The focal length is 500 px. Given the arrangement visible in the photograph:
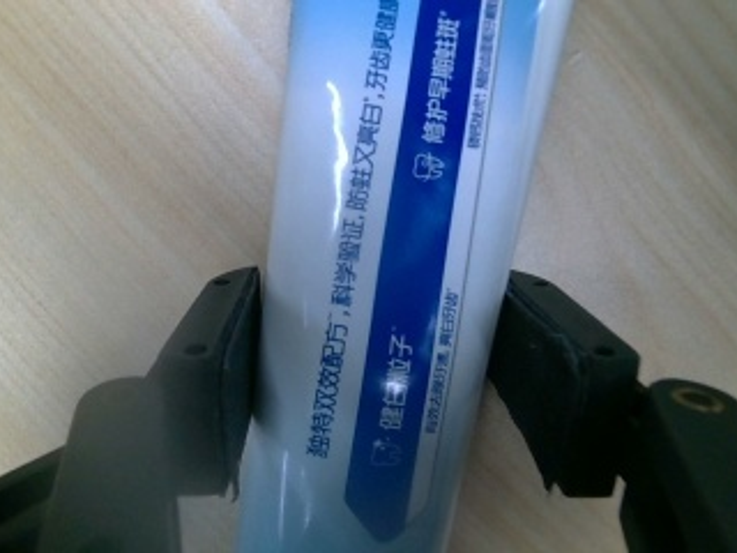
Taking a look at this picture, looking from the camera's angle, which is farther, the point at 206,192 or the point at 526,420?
the point at 206,192

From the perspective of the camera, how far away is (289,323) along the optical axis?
0.244ft

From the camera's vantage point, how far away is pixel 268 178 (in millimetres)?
105

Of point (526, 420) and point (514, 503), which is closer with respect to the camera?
point (526, 420)

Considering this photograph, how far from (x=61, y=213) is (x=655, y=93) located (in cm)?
12.9

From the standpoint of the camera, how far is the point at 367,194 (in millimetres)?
72

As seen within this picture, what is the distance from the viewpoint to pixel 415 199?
0.238ft

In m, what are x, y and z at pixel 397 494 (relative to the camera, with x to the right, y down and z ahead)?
(0.005, 0.035, 0.081)

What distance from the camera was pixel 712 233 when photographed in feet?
0.38

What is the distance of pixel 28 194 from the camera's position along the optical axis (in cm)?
10.1

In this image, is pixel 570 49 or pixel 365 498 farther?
pixel 570 49

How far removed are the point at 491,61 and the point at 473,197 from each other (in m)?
0.02

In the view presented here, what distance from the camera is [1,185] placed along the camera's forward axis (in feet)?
0.33

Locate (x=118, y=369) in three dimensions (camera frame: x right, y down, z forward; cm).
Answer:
(-5.5, 2.1, 10.6)

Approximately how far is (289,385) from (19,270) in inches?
2.84

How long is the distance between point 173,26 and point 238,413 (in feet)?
0.26

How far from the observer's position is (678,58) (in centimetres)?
11.0

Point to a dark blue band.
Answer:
(397, 289)
